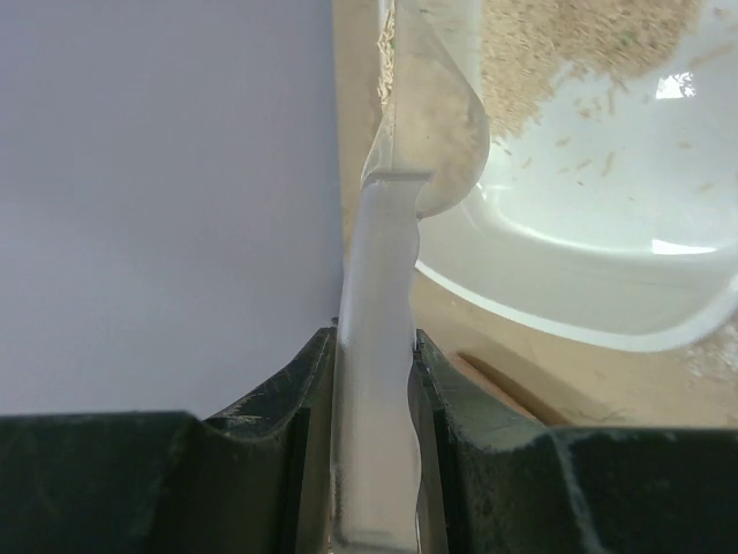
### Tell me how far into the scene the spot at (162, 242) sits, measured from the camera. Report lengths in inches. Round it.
~24 in

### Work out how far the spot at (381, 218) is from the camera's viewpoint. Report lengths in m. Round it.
~0.15 m

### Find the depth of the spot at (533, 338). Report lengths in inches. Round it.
~15 in

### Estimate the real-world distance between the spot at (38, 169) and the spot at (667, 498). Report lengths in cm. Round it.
~68 cm

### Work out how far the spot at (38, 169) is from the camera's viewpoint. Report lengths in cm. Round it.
~54 cm

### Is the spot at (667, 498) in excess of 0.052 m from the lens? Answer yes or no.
no

